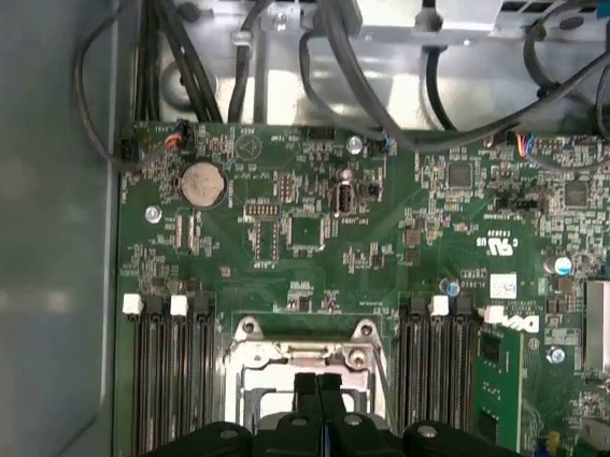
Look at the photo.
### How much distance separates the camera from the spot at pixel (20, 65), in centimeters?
12.7 centimeters from the camera.

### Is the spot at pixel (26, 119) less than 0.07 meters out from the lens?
Nope.

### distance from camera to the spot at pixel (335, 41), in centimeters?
Close to 14.0 centimeters.

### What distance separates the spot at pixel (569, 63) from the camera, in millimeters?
The camera is 227 millimeters from the spot at pixel (569, 63).

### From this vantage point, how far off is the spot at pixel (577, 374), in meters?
I'd say 0.209 meters.

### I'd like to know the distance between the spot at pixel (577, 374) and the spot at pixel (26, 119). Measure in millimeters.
Close to 256 millimeters.

